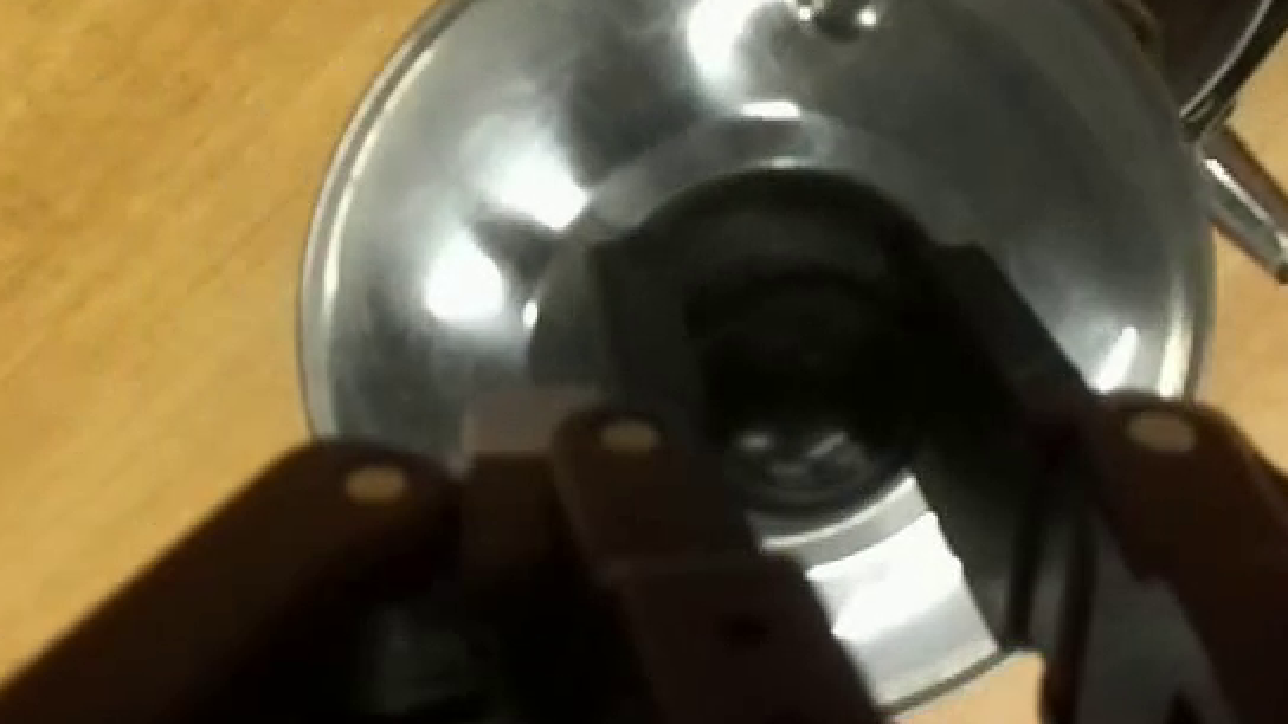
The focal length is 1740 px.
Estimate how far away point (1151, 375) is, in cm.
18.5
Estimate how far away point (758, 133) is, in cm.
17.4
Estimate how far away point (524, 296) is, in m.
0.177
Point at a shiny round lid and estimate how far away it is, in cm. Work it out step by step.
Position in the image: (765, 20)
Endpoints: (324, 188), (1175, 113)
Size in the image = √((1175 − 324)² + (188 − 113)²) = 854 px
Physical size ≈ 8.8 cm
Depth = focal length × physical size / size in the image = 1740 × 8.8 / 854 = 17.9 cm
